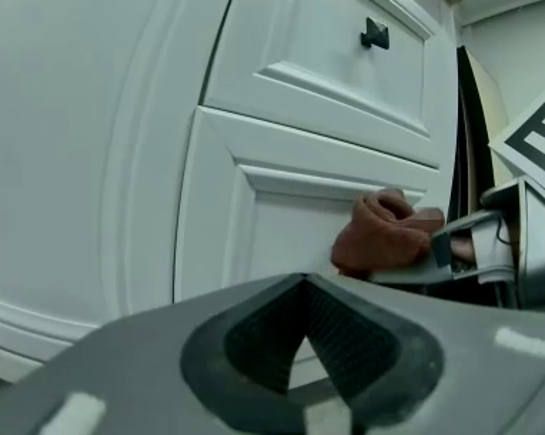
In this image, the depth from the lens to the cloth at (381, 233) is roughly one hundred thirty-one millimetres.
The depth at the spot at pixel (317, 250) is one hundred ninety-two millimetres.
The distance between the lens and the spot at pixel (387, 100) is one hundred eighty-three millimetres.
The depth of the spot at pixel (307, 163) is one hundred sixty millimetres.
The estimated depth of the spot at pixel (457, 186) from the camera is one thousand three hundred three millimetres.
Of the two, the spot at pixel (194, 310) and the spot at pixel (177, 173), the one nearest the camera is the spot at pixel (194, 310).
